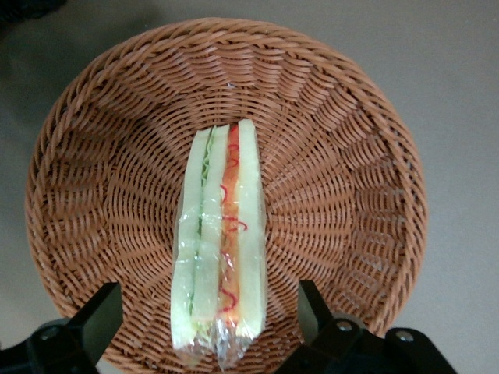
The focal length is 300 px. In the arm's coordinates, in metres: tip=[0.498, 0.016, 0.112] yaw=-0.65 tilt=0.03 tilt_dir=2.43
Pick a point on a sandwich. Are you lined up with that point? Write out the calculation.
Sandwich: pixel (221, 234)
Spot straight below the gripper: (229, 287)
Offset right in the picture ≈ -0.005 m
Offset up in the picture ≈ 0.025 m
Picture right, in the arm's axes = (cos(yaw), sin(yaw)) = (cos(-0.65), sin(-0.65)) = (0.796, -0.605)
Picture up, in the arm's axes = (-sin(yaw), cos(yaw)) = (0.605, 0.796)
Move = offset right × picture right + offset up × picture up = -0.005 × (0.796, -0.605) + 0.025 × (0.605, 0.796) = (0.011, 0.023) m
Target = tip + move = (0.498, 0.016) + (0.011, 0.023) = (0.509, 0.039) m
Length of the move = √(0.011² + 0.023²) = 0.025 m
Lined up (within 0.02 m)? 0.025 ≥ 0.02, so no
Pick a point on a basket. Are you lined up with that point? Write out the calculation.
Basket: pixel (343, 195)
Spot straight below the gripper: (229, 287)
Offset right in the picture ≈ 0.087 m
Offset up in the picture ≈ 0.033 m
Picture right, in the arm's axes = (cos(yaw), sin(yaw)) = (cos(-0.65), sin(-0.65)) = (0.796, -0.605)
Picture up, in the arm's axes = (-sin(yaw), cos(yaw)) = (0.605, 0.796)
Move = offset right × picture right + offset up × picture up = 0.087 × (0.796, -0.605) + 0.033 × (0.605, 0.796) = (0.089, -0.026) m
Target = tip + move = (0.498, 0.016) + (0.089, -0.026) = (0.587, -0.010) m
Length of the move = √(0.089² + (-0.026)²) = 0.093 m
Lined up (within 0.02 m)? 0.093 ≥ 0.02, so no
